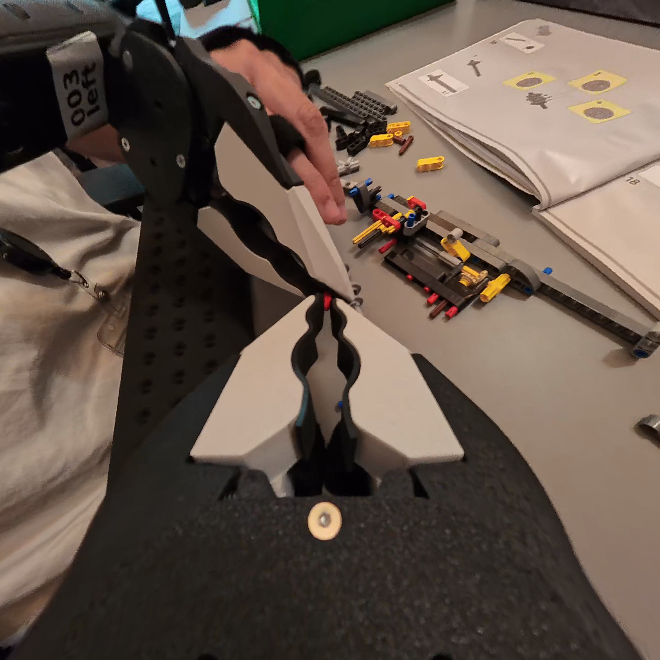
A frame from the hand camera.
the build at pixel (446, 257) distance from lens: 0.203 meters
the grey table at pixel (500, 410) z distance from camera: 0.162 meters
the spot at (12, 372) or the spot at (226, 13) farther away: The spot at (226, 13)
the spot at (280, 405) observed depth: 0.077 meters
depth at the spot at (477, 59): 0.318 meters
lens-to-spot at (364, 513) distance: 0.051 meters
the spot at (32, 255) range from camera: 0.184 meters
